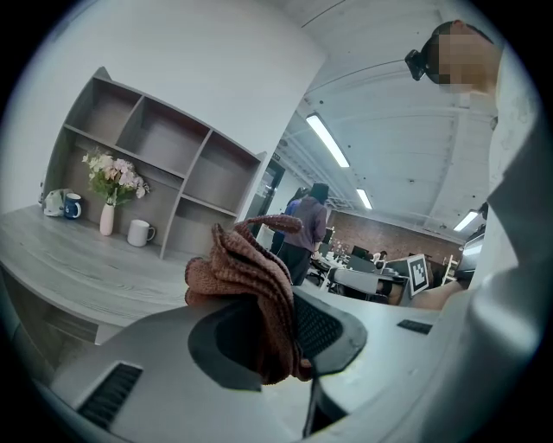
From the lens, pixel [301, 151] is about 2.8 m away.
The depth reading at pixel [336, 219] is 5.2 m.
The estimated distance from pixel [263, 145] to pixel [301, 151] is 2.5 m.
